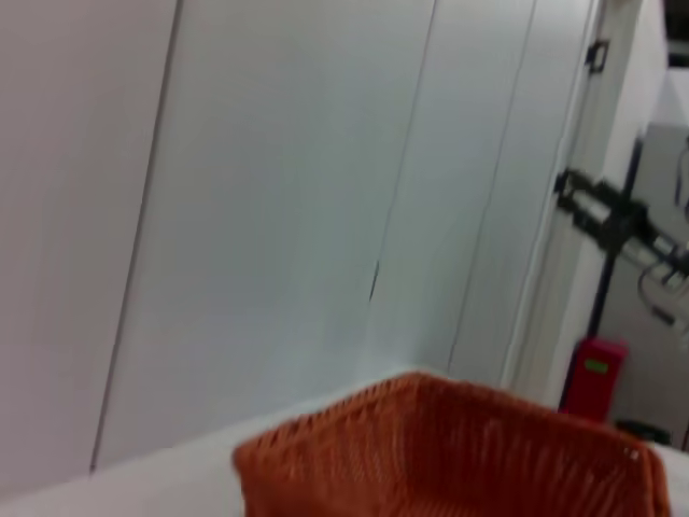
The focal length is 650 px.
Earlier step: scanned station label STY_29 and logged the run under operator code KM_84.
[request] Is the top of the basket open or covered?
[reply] Open
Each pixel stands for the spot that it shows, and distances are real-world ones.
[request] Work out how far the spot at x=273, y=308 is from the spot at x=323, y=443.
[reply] About 22.1 centimeters.
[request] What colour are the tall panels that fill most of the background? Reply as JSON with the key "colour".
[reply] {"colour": "white"}
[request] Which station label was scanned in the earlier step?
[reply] The station label scanned was STY_29.
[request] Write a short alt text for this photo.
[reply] A blurry, tilted view of an orange-red basket in front of white wall panels, with dark equipment at the right.
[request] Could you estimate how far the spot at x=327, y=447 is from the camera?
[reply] Close to 41.9 centimeters.
